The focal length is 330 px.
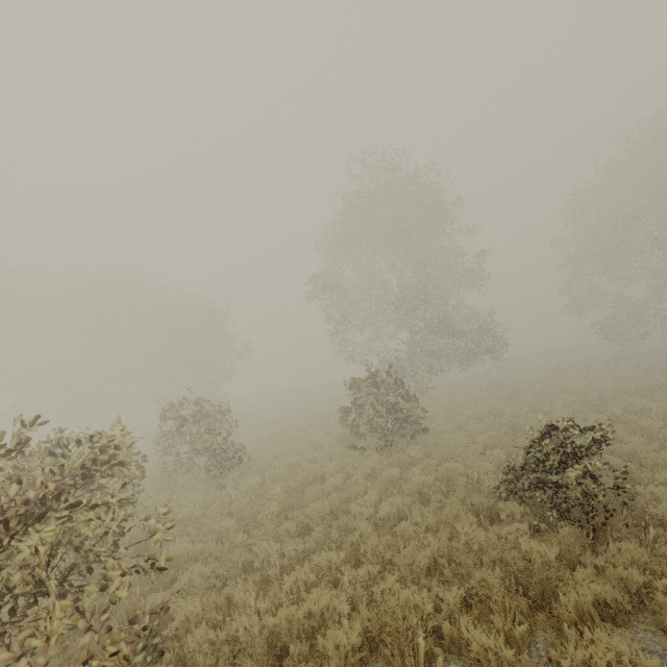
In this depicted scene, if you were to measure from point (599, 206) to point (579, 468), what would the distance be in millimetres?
30813

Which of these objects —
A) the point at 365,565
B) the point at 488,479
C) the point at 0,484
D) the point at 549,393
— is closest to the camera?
the point at 0,484

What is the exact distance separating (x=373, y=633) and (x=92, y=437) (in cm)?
504

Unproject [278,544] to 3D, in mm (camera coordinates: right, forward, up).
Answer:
(-1091, 6648, -4207)

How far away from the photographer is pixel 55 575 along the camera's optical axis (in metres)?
4.21

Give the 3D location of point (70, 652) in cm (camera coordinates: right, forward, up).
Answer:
(-387, 490, -470)

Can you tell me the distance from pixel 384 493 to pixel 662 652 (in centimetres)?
544

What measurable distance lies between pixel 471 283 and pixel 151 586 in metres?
26.2

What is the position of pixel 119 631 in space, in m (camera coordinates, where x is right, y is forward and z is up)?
(-3.45, 5.37, -4.79)

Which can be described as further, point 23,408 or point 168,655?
point 23,408

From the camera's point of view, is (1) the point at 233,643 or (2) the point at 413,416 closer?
(1) the point at 233,643

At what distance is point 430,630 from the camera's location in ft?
15.0

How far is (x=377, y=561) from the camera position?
6.23 metres

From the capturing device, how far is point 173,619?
564cm

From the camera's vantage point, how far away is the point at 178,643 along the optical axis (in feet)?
16.1

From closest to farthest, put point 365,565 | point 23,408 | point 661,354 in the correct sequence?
point 365,565 < point 661,354 < point 23,408

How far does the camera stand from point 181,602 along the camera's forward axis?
5449mm

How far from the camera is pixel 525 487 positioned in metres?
6.99

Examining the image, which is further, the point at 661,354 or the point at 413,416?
the point at 661,354

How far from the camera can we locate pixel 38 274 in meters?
32.7
